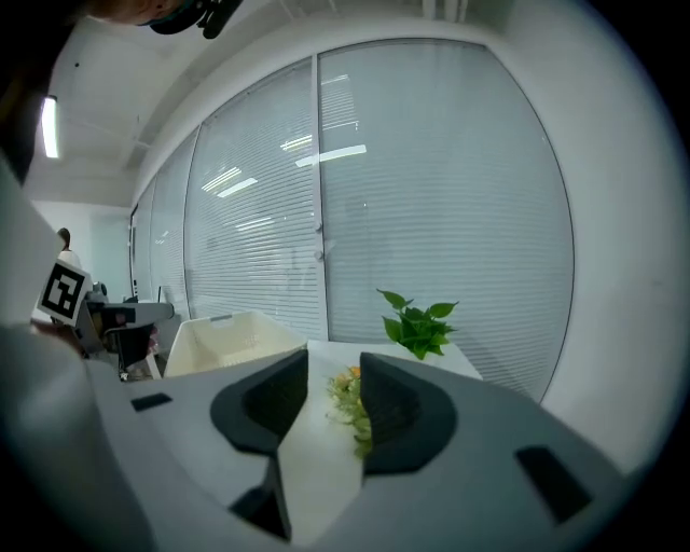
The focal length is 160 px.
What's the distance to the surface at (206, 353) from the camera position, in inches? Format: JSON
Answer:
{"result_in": 16.0}
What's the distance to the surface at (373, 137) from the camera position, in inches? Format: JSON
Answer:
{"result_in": 20.1}
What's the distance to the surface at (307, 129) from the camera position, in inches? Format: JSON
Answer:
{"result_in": 23.0}
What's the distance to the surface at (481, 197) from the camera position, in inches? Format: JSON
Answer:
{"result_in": 16.6}
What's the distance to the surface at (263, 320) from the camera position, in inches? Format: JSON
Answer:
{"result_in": 19.2}
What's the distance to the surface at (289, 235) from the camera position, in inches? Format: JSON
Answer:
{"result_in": 25.4}
